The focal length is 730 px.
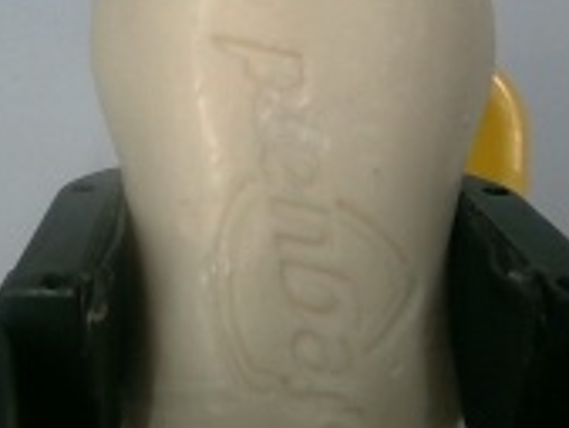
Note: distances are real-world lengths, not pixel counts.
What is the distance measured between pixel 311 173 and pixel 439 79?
16 millimetres

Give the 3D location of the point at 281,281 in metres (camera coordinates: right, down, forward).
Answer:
(0.000, 0.006, 0.068)

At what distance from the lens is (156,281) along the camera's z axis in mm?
72

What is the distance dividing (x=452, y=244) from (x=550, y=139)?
0.482 feet

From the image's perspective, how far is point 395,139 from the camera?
0.231ft

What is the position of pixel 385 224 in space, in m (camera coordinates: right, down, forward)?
(0.009, 0.001, 0.071)

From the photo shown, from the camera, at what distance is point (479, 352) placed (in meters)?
0.076

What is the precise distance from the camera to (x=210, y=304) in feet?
0.224

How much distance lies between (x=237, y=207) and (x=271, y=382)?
16 mm

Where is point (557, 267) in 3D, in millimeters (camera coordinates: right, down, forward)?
(26, 5, 73)

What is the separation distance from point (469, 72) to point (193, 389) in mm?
42

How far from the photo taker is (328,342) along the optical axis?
0.226ft

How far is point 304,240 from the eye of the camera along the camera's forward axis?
68 mm

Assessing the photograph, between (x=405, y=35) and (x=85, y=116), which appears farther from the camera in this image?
(x=85, y=116)

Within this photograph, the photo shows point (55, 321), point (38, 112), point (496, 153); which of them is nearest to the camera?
point (55, 321)

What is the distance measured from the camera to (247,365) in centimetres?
6.8

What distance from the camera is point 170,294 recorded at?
2.77 inches

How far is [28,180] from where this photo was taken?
19.8cm

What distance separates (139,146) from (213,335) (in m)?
0.020

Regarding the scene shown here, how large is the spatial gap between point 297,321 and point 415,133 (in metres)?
0.021

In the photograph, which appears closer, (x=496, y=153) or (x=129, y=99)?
(x=129, y=99)

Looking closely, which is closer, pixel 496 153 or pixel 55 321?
pixel 55 321

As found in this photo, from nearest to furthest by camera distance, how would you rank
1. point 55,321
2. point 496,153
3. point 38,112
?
point 55,321 → point 496,153 → point 38,112
